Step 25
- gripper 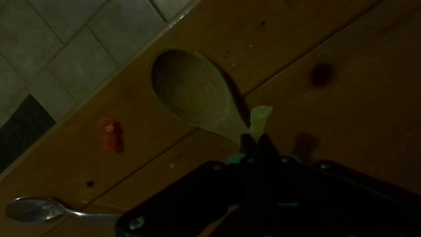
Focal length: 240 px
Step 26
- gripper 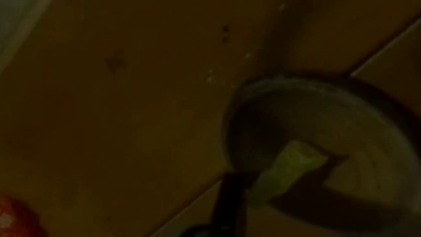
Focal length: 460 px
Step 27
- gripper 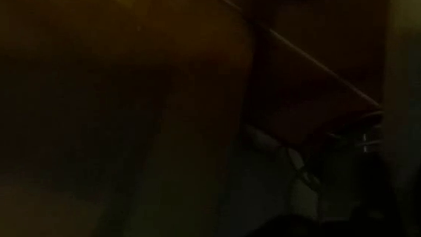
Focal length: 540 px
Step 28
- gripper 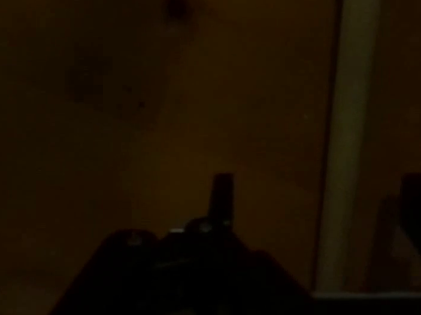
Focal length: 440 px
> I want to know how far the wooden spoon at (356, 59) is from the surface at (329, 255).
Approx. 8.9 cm.
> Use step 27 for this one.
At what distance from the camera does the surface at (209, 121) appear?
Approx. 27.1 cm.
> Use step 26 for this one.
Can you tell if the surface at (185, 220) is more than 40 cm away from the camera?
No.
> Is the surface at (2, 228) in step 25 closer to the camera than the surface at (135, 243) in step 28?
No.
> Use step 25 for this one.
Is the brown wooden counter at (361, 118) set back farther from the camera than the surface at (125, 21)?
No.
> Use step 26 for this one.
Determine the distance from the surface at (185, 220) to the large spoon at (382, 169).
Approx. 8.5 cm.
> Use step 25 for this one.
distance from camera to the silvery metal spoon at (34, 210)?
Approx. 27.1 cm.
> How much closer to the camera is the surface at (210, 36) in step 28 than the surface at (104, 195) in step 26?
3.8 cm.
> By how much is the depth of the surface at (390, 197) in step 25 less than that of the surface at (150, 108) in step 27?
15.8 cm.
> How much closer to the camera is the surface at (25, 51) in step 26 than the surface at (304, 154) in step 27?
24.5 cm.
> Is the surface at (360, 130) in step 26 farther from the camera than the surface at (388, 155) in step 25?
No.
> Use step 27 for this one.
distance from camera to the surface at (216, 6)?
Approx. 31.0 cm.
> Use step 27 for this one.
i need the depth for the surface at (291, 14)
Approx. 30.8 cm.
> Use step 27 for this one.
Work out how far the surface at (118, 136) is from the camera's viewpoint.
Approx. 23.9 cm.
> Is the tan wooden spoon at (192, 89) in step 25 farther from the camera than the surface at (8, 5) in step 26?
No.
